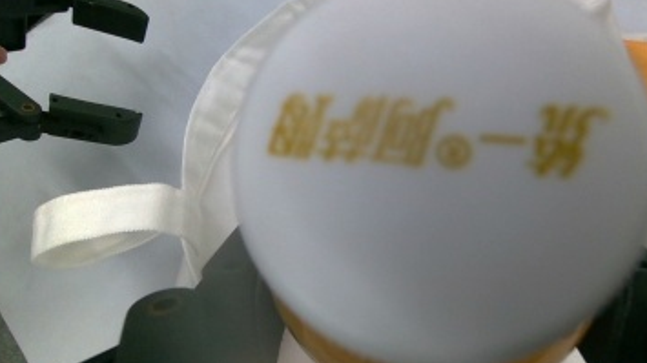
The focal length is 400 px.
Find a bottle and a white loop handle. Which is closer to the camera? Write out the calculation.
Bottle: pixel (445, 176), depth ≈ 6.0 cm
White loop handle: pixel (101, 221), depth ≈ 17.0 cm
Depths: 6.0 < 17.0
Answer: bottle
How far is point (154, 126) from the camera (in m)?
0.314
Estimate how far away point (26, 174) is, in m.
0.324
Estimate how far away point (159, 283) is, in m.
0.281
